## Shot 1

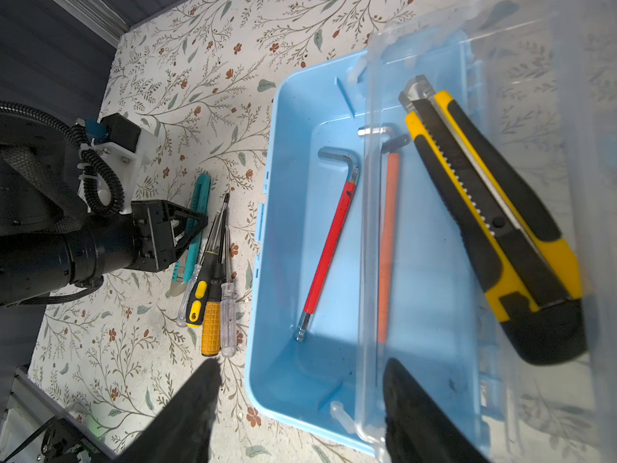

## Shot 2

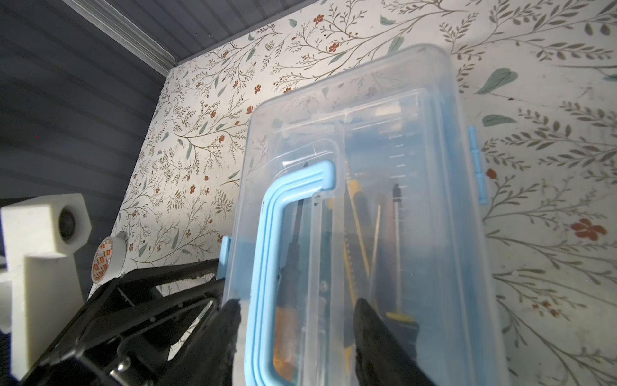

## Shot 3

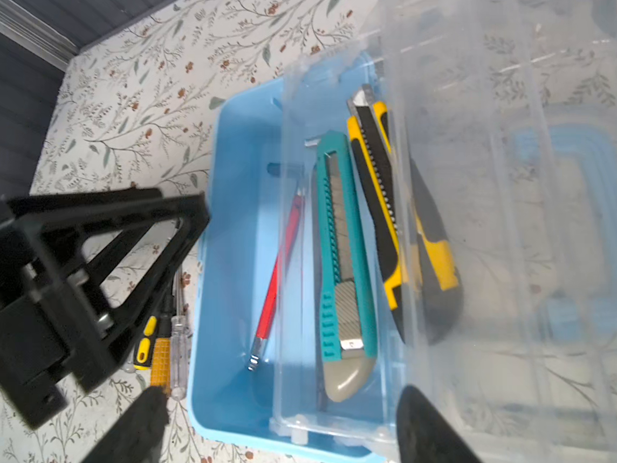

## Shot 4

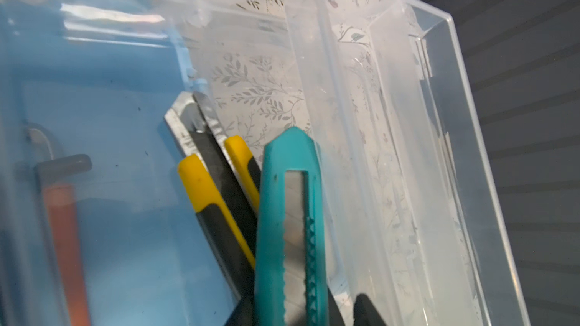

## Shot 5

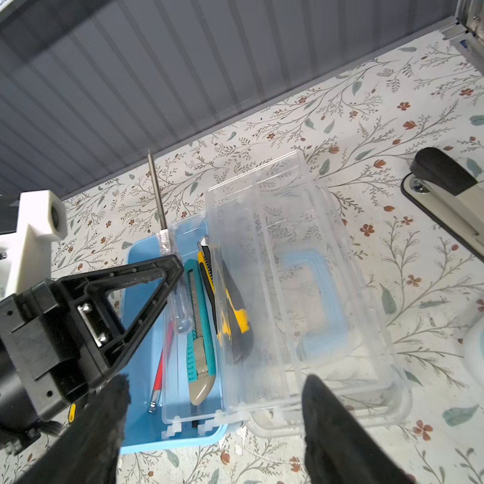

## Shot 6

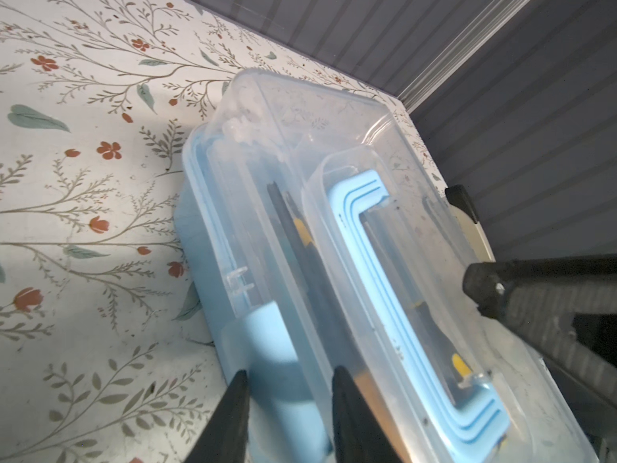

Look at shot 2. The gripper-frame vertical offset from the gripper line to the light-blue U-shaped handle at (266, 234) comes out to 0.004 meters up.
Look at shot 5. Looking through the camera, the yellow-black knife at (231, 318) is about 0.294 meters away.
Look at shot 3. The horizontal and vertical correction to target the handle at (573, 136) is 0.205 meters to the right and 0.011 meters up.
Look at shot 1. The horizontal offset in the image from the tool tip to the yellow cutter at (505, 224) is 0.103 meters to the right.
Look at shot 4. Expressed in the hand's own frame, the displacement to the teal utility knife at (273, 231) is 0.010 meters to the left, 0.026 meters up and 0.011 meters forward.
